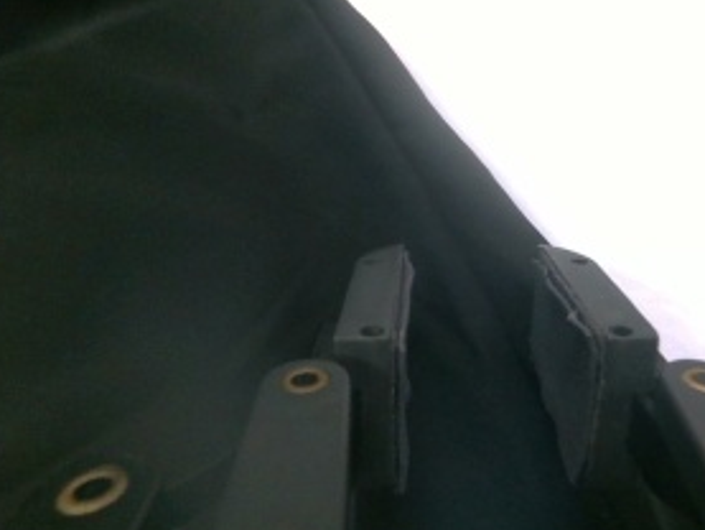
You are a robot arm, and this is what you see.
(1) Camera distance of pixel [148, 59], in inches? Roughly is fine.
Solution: 7 in
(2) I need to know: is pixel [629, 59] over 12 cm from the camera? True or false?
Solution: true
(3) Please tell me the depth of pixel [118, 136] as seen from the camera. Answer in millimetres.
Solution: 178 mm
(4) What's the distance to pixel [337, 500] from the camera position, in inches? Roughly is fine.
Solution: 2 in
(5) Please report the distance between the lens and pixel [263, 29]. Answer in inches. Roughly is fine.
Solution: 7 in
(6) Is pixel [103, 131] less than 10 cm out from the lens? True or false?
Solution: false
